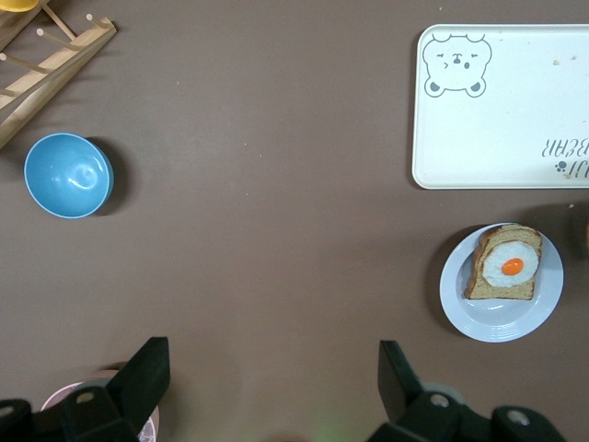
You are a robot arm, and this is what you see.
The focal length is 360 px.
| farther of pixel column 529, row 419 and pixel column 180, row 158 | Pixel column 180, row 158 |
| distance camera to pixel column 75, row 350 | 0.668 m |
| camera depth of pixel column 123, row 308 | 0.655 m |
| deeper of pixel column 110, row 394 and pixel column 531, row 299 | Pixel column 531, row 299 |
